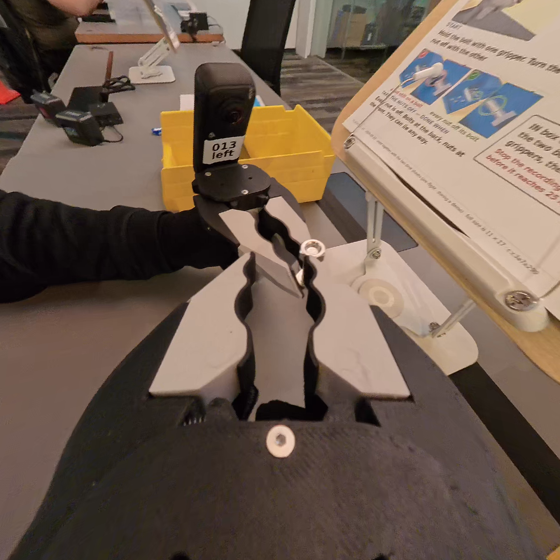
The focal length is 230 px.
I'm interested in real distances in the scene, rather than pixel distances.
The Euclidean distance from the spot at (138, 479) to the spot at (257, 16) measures 76.1 inches.
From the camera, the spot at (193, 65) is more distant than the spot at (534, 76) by 36.1 inches.
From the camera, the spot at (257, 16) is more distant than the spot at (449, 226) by 44.4 inches.
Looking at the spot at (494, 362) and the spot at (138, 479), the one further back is the spot at (494, 362).
